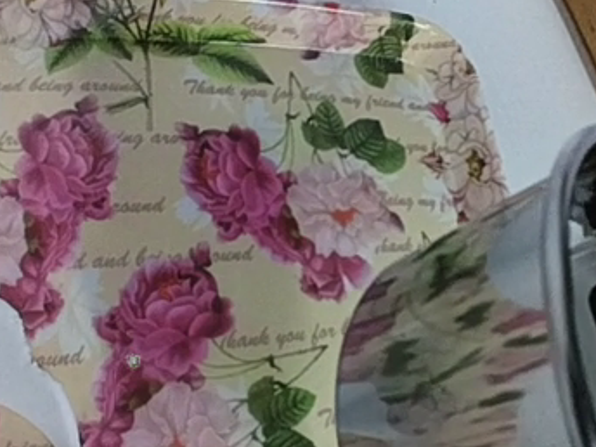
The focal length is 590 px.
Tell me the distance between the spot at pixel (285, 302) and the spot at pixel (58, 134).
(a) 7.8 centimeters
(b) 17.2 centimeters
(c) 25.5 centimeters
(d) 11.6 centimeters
(a)
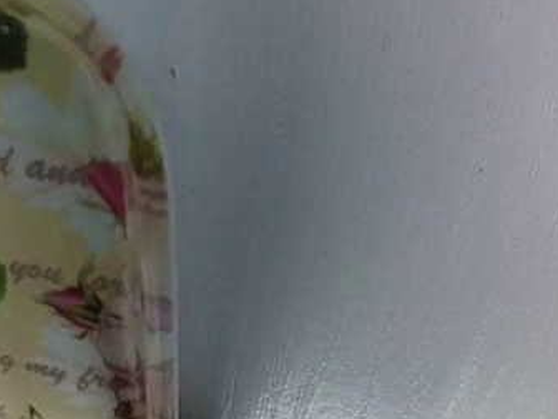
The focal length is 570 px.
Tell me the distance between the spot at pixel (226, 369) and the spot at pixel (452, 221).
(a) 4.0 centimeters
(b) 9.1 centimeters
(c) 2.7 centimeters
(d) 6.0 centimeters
(a)
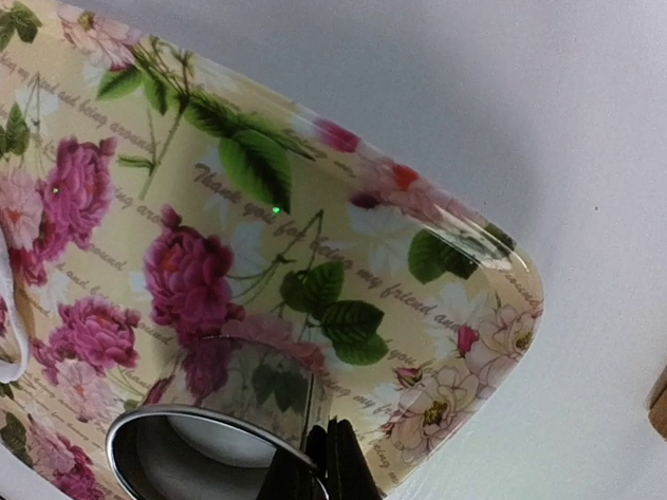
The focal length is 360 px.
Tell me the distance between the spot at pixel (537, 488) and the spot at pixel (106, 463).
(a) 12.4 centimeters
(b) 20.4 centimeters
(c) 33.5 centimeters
(b)
